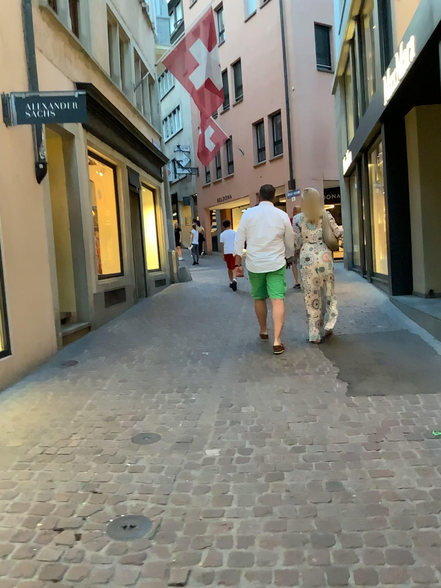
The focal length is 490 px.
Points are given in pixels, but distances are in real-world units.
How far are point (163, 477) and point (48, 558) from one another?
2.50 ft

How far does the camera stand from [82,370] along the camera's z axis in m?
4.98

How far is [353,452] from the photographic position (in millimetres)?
2764

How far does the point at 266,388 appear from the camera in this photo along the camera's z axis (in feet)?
13.3

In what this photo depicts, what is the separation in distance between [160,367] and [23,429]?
5.41 feet

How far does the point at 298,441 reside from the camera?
3.00m

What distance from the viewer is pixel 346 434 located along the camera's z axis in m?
3.02

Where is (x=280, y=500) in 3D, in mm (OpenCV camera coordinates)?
(293, 1029, 2355)

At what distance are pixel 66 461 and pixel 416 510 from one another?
1.95 meters

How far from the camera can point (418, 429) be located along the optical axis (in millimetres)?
2969

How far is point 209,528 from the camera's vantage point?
220 cm

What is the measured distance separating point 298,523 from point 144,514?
2.41 feet

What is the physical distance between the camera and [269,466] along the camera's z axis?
271 centimetres

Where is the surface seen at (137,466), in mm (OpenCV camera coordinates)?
(-474, 1037, 2830)

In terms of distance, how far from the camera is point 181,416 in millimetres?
3580

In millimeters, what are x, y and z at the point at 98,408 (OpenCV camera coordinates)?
(-945, 949, 3818)
